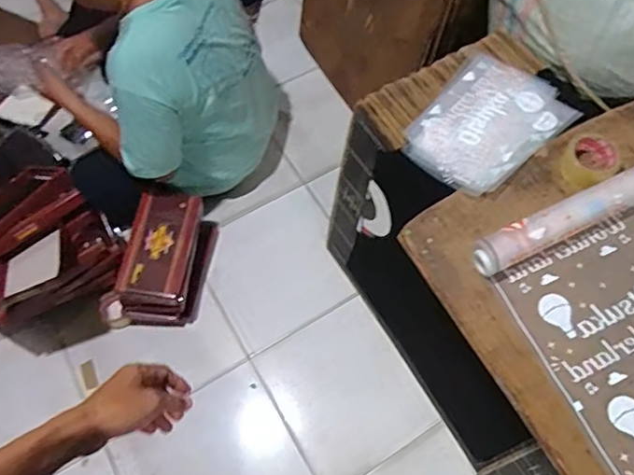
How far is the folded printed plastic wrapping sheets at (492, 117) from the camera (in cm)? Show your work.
Opposite edges: (537, 77), (438, 181)
True span ≈ 28.4 cm
Span in pixels = √((537 - 438)² + (181 - 77)²) = 144 px
Focal length ≈ 540 px
Distance = focal length · true span / span in pixels = 540 · 28.4 / 144 = 106.5 cm
